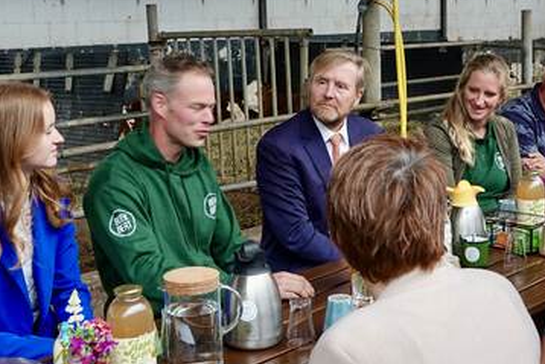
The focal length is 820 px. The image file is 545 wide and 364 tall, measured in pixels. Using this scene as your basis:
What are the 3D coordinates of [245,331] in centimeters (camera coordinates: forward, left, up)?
(204, 6, -37)

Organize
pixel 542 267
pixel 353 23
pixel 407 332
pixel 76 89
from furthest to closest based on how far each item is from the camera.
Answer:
1. pixel 353 23
2. pixel 76 89
3. pixel 542 267
4. pixel 407 332

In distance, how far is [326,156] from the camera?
10.5 feet

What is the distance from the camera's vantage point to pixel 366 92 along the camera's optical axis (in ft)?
17.9

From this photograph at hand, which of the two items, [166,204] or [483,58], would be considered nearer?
[166,204]

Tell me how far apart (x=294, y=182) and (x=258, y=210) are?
244cm

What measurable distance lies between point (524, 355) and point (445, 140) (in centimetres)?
245

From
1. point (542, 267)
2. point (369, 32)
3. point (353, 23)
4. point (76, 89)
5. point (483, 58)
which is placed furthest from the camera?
point (353, 23)

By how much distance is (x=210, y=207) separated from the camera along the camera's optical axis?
2.76 m

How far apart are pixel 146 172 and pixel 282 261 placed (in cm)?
82

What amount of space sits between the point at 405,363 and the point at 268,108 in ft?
24.5

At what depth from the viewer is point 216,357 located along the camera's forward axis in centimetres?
194

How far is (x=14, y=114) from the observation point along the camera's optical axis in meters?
2.12

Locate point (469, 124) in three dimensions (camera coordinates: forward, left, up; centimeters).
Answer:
(371, -90, 26)

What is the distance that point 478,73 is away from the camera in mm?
3584

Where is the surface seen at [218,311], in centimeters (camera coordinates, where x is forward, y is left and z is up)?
(195, 13, -30)

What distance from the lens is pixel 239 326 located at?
2.03m

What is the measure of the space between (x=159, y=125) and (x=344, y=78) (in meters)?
0.87

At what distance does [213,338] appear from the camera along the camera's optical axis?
1.93 m

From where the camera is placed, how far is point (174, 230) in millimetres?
2629

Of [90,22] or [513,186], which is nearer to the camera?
[513,186]

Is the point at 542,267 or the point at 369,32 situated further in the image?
the point at 369,32

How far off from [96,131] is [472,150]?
5.63 m
